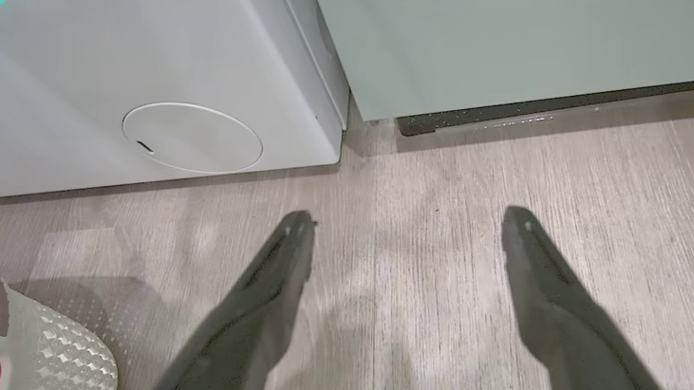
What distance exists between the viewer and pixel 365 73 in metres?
0.318

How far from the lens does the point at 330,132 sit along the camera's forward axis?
40.1 cm

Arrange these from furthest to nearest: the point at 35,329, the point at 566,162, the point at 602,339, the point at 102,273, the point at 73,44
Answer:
the point at 102,273 → the point at 566,162 → the point at 35,329 → the point at 73,44 → the point at 602,339

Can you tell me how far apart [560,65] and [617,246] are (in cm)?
16.3

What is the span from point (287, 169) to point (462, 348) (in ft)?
0.780

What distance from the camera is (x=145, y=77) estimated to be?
32.4 centimetres

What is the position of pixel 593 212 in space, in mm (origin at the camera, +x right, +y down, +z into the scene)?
(211, 16, 376)

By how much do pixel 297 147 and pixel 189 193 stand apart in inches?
5.95

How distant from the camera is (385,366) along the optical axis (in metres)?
0.369

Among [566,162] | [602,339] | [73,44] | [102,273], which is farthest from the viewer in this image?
[102,273]

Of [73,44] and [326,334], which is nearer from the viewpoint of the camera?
[73,44]

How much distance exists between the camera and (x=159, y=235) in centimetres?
48.3

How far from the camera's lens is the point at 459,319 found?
1.210 feet

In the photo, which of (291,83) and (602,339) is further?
(291,83)

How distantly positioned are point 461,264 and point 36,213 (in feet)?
1.519

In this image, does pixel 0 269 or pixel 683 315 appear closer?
pixel 683 315

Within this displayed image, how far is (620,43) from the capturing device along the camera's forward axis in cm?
28.0

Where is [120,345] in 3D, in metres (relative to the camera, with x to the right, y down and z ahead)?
(-0.197, 0.131, 0.442)

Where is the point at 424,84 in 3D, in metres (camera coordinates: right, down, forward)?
(0.057, -0.080, 0.327)

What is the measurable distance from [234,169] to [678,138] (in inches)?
16.25

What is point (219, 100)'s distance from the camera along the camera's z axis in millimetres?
345

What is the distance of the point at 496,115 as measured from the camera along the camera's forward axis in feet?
1.281

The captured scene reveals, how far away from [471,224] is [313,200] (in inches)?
5.96
